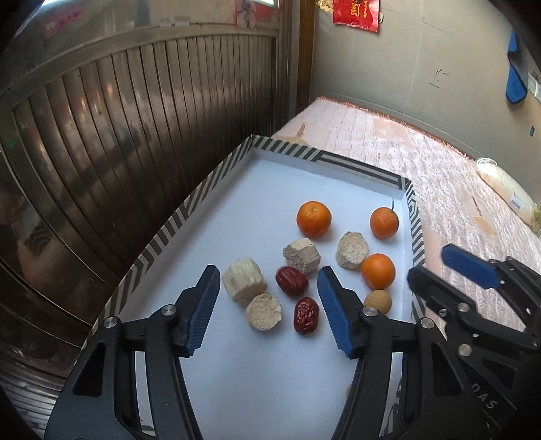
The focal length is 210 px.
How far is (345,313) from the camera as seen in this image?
0.248ft

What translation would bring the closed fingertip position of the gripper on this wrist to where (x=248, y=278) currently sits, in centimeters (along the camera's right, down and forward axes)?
(-1.3, 0.5, 1.2)

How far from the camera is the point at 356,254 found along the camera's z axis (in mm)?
170

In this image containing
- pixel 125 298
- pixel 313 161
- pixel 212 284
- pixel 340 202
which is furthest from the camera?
pixel 313 161

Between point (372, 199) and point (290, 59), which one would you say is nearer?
point (372, 199)

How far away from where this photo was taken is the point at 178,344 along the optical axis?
6.1 centimetres

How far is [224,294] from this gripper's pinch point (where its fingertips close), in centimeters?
5.4

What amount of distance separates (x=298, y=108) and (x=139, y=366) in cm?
80.2

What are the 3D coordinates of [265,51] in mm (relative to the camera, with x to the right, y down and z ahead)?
(-4, -442, 411)

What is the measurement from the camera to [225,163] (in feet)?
0.75

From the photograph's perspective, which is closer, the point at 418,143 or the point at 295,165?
the point at 295,165

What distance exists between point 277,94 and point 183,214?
54.6 centimetres

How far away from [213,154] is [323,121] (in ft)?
0.81

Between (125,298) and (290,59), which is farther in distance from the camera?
(290,59)

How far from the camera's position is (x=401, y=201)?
0.23 metres

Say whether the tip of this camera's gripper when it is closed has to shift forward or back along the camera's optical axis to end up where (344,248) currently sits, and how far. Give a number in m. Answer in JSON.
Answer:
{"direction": "forward", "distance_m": 0.042}

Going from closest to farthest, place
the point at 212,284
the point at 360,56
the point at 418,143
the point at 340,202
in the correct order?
the point at 212,284 < the point at 340,202 < the point at 418,143 < the point at 360,56

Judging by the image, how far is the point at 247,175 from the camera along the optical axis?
26.3 centimetres

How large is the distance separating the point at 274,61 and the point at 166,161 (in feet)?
1.42

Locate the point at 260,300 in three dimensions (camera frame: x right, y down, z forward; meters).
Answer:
(-0.005, 0.057, 0.143)

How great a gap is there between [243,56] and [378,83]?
20.17 inches

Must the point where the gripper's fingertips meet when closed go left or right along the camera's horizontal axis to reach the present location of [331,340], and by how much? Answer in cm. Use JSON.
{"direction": "right", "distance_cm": 4.9}

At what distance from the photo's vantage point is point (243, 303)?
15.7 centimetres

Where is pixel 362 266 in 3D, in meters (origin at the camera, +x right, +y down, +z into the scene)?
(0.081, 0.038, 0.162)

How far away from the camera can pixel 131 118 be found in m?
0.20

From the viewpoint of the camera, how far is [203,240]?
197mm

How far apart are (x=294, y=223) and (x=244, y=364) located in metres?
0.14
